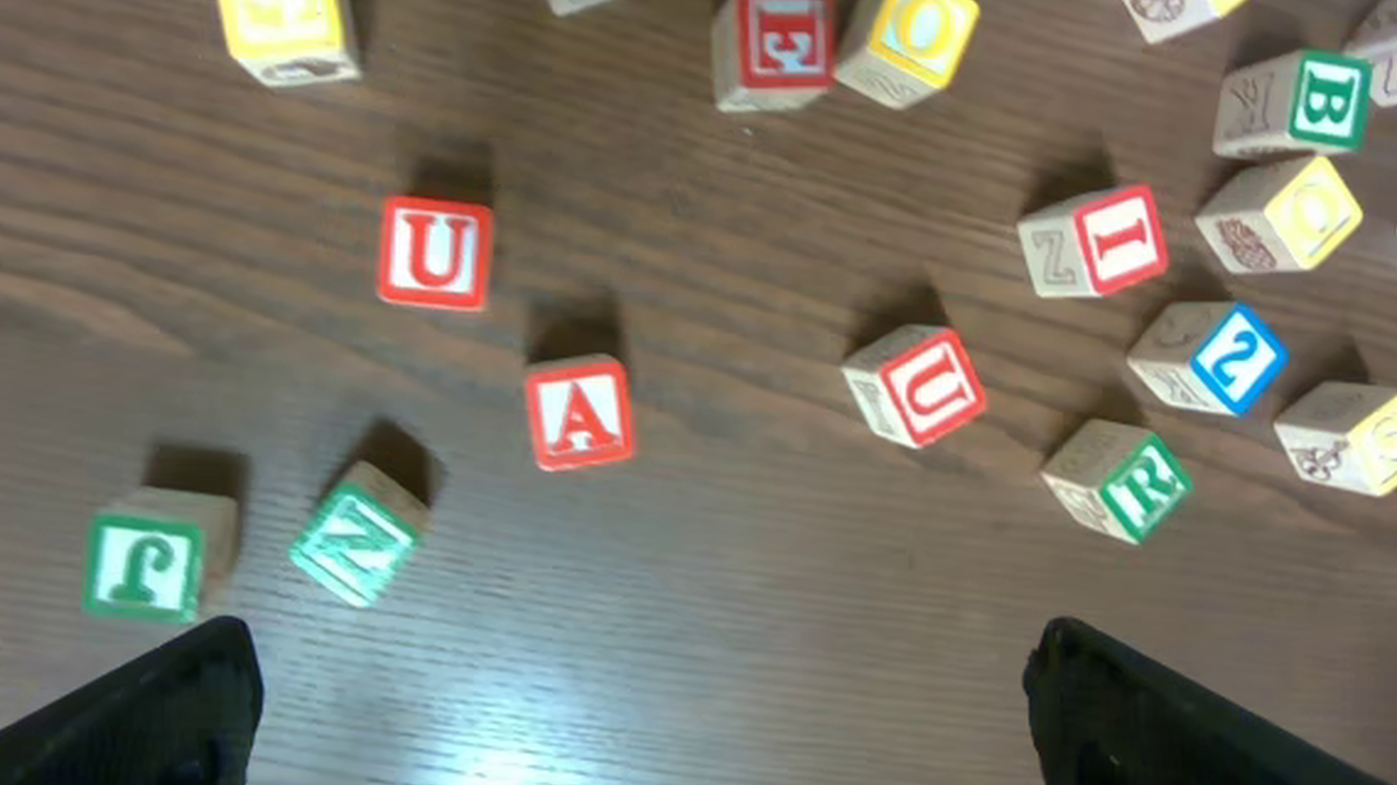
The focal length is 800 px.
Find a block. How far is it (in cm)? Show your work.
Location: (912, 25)
Opposite edges: (855, 14), (958, 66)
Size in pixels = √((958 − 855)² + (66 − 14)²) = 115 px
Real size ≈ 3.6 cm
Distance from the camera = focal length × real size / size in pixels = 800 × 3.6 / 115 = 25.0 cm
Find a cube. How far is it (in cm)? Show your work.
Location: (1118, 482)
Opposite edges: (1078, 521), (1157, 437)
Size in pixels = √((1157 − 1078)² + (521 − 437)²) = 115 px
Real size ≈ 4.2 cm
Distance from the camera = focal length × real size / size in pixels = 800 × 4.2 / 115 = 29.2 cm
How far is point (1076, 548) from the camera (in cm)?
30.8
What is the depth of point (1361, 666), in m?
0.335
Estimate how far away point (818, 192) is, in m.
0.277
